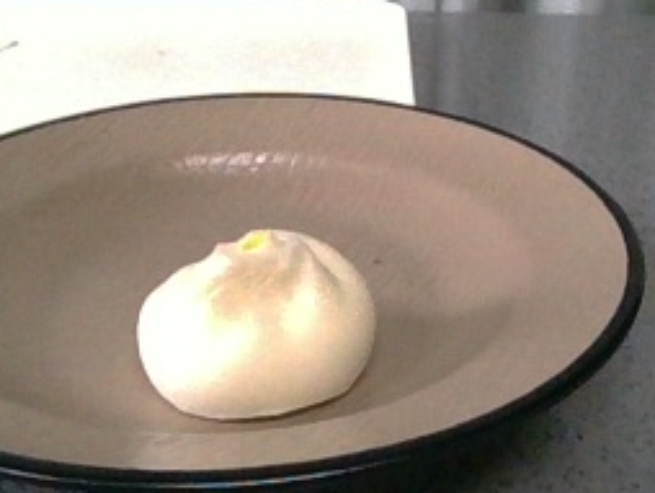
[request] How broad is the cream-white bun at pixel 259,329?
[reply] approximately 5.9 cm
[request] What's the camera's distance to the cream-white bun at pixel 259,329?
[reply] approximately 24.1 cm
